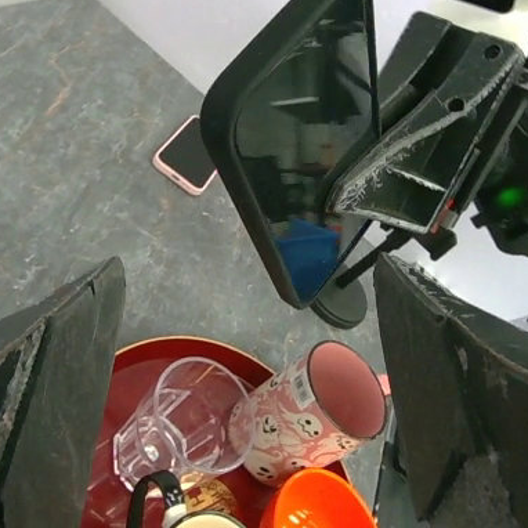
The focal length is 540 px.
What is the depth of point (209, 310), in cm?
57.9
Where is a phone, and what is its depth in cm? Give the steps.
Pixel: (181, 161)
Endpoints: (171, 137), (214, 177)
Span in the image = sqrt((214 - 171)^2 + (177 - 137)^2) = 59 px
True span ≈ 7.7 cm
Depth = focal length * true span / span in the image = 540 * 7.7 / 59 = 70.5 cm
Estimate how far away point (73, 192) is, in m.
0.572
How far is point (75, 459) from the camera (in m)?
0.108
